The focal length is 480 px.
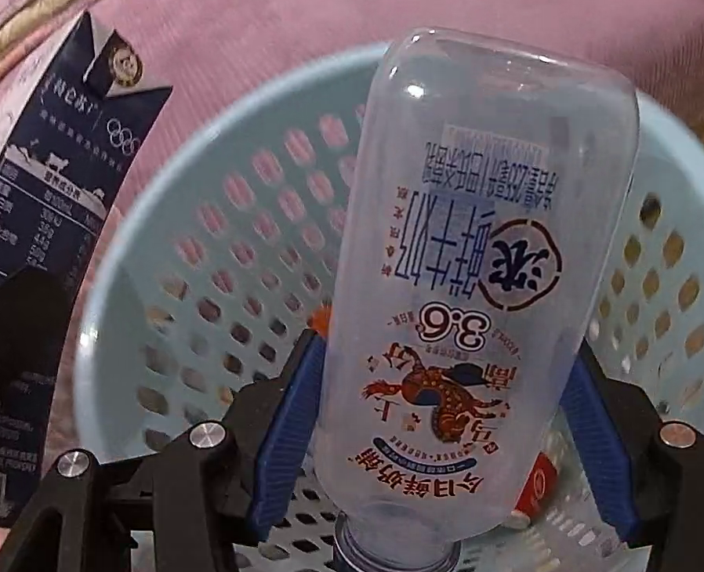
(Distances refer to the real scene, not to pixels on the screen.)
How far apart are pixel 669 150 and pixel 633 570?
148 mm

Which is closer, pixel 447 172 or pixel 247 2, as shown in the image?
pixel 447 172

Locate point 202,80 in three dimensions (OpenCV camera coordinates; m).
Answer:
(-0.219, -0.275, 0.609)

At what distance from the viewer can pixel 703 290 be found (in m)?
0.140

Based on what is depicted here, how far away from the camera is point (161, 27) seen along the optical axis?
0.787 metres

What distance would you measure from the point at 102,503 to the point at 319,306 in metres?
0.269

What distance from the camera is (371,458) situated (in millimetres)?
107

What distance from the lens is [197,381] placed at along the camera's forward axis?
0.800 ft

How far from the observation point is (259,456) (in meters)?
0.082

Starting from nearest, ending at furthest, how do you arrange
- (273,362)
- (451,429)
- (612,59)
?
(451,429)
(273,362)
(612,59)

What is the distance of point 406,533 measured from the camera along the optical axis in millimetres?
114

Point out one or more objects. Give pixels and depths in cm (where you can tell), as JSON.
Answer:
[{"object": "clear plastic bottle", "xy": [486, 296]}, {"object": "pale blue perforated basket", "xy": [157, 218], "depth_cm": 22.2}]

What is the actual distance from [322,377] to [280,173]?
0.171 m

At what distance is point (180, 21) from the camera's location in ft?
2.508

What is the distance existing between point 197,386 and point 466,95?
212 millimetres

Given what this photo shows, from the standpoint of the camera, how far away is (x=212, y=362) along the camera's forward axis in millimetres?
259

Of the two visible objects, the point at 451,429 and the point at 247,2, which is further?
the point at 247,2

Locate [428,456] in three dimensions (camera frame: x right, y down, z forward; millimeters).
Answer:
(15, 38, 101)
